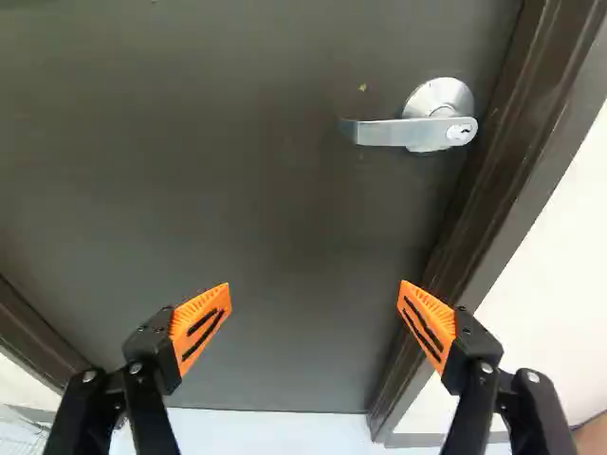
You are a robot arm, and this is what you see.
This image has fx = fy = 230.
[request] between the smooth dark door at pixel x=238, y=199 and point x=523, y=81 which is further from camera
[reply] The smooth dark door at pixel x=238, y=199
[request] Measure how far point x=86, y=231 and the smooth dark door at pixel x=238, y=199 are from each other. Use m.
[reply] Approx. 0.288 m
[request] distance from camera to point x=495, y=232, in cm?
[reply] Approx. 27.1 cm
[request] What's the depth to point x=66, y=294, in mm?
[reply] Approx. 487 mm
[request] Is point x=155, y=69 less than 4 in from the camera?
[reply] No
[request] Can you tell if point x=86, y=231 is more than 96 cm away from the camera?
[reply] No
